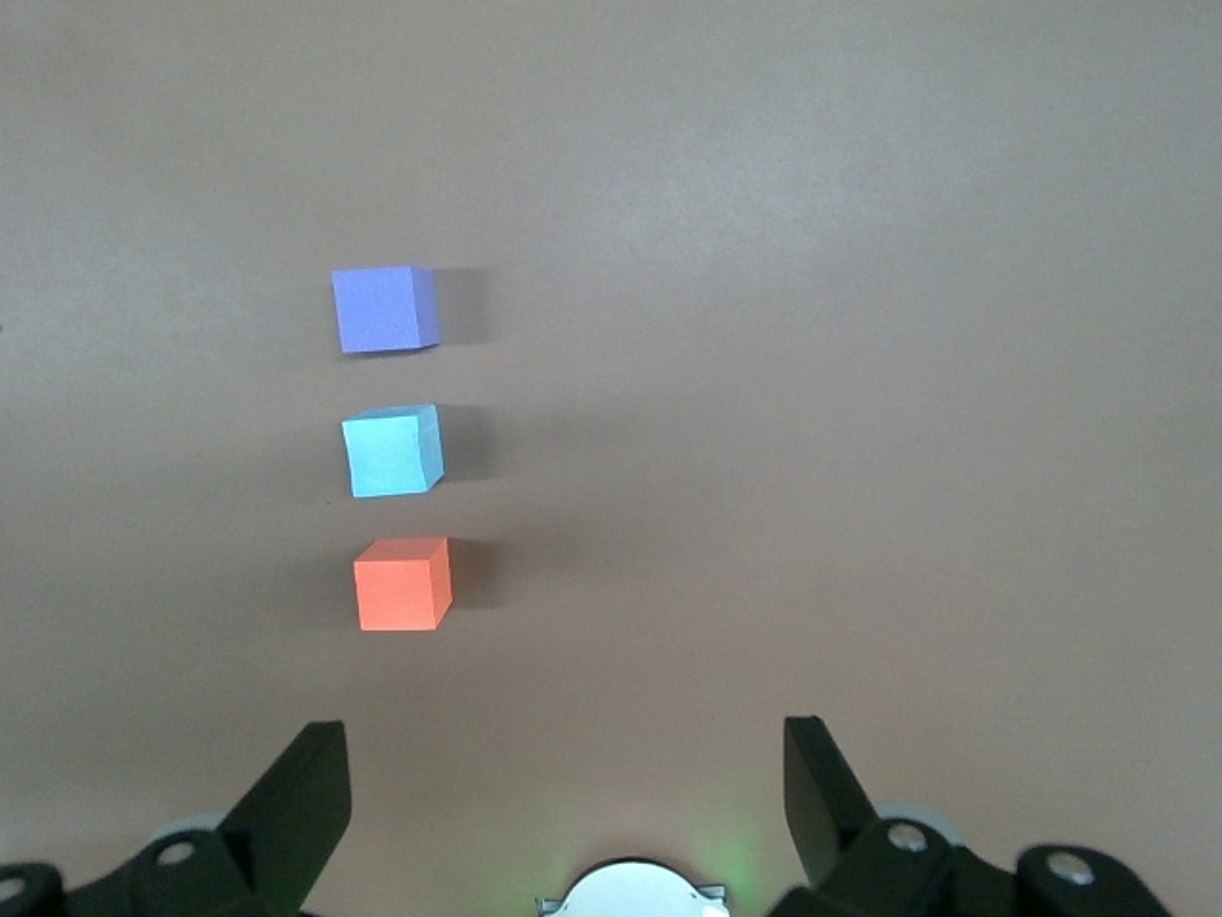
<question>Looking at the gripper camera image, is the orange block located at (405,593) wider than 20 centimeters?</question>
<answer>No.</answer>
<question>Assuming the camera doesn't move, which way should the orange block located at (405,593) be pushed sideways so it sits in the horizontal centre of the image?</question>
<answer>right</answer>
<question>can you tell me if the orange block located at (405,593) is down or up from the blue block located at (392,444) in the picture?</question>
<answer>down</answer>
<question>camera fixed. does the blue block located at (392,444) move left or right to get centred horizontally?</question>
<answer>right</answer>
<question>Fingers open to 16 centimeters. Is the blue block located at (392,444) narrow enough for them?</question>
<answer>Yes.</answer>
